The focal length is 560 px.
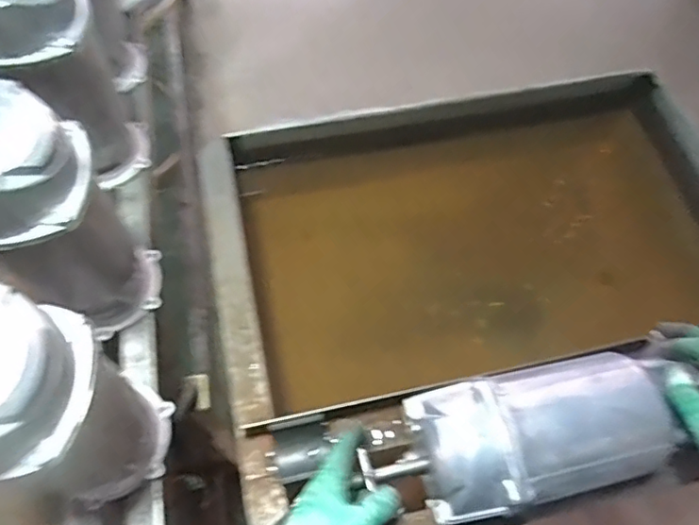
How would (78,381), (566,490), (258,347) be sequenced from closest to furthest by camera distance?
(78,381)
(566,490)
(258,347)

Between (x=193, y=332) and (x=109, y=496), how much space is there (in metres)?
0.77

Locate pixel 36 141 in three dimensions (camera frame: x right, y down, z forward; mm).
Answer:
(-255, -98, 448)

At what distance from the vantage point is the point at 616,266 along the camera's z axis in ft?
3.01

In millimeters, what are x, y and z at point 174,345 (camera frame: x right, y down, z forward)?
(-443, 209, 1405)

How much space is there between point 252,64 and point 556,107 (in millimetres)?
1608

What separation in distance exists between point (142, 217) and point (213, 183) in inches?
4.18

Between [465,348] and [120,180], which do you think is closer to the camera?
[120,180]

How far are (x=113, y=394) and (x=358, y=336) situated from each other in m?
0.44

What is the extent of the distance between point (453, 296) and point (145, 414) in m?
0.51

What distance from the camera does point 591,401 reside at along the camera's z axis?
0.54 meters

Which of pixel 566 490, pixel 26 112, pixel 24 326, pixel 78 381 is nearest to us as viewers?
pixel 24 326

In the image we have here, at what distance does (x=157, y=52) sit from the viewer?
6.435ft

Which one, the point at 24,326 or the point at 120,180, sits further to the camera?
the point at 120,180

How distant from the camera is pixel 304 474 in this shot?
0.60m

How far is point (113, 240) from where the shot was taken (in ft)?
1.92

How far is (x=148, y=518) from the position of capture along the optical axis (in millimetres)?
584

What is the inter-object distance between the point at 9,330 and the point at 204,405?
45.5 cm

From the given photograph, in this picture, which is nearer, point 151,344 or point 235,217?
point 151,344

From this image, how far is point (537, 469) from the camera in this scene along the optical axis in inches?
20.44

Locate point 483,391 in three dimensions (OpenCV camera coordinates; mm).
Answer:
(127, 123, 538)

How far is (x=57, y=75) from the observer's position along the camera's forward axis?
601mm

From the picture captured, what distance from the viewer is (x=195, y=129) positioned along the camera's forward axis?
176.9 centimetres
